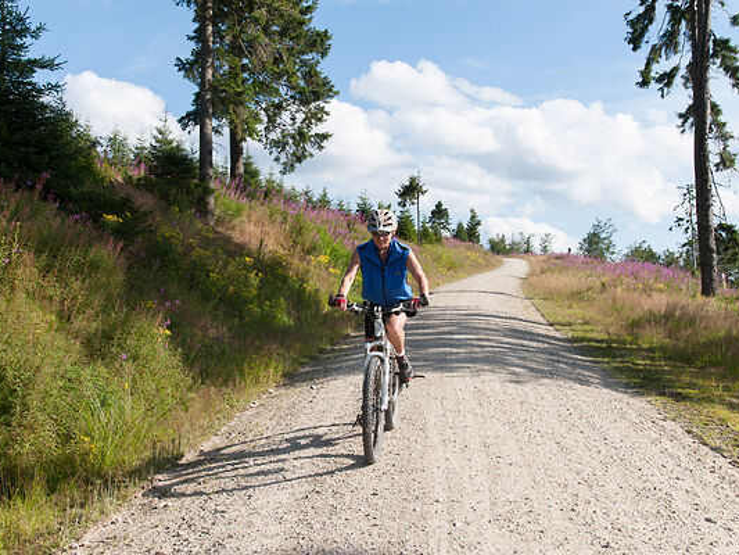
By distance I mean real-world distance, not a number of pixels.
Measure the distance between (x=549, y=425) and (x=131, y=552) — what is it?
4.24 m

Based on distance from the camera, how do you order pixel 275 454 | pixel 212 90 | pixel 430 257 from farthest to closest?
1. pixel 430 257
2. pixel 212 90
3. pixel 275 454

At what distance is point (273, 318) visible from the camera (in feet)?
31.4

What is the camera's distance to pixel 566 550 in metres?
3.15

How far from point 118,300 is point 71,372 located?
1785mm

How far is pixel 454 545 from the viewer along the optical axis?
3.17 m

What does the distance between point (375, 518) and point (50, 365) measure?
3376mm

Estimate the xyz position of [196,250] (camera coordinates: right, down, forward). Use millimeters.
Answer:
(-3439, -534, 9427)

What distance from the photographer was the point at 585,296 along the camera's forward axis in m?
17.5

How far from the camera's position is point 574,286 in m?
19.5

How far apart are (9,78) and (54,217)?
236 cm

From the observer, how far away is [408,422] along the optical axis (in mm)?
5502

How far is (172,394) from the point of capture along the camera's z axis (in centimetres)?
564

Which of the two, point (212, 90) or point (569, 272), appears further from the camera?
point (569, 272)

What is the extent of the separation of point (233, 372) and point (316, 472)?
304 centimetres

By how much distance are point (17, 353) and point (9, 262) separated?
1644mm

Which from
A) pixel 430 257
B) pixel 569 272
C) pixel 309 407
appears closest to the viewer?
pixel 309 407

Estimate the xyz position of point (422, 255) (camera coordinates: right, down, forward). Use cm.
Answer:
(332, -135, 3062)

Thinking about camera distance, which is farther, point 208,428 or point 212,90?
point 212,90

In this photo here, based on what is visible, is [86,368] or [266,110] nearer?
[86,368]

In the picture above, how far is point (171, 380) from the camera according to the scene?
5773 millimetres

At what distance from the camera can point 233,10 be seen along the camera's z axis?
12488mm

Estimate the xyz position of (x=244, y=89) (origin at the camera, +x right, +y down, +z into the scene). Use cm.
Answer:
(-304, -458, 1163)
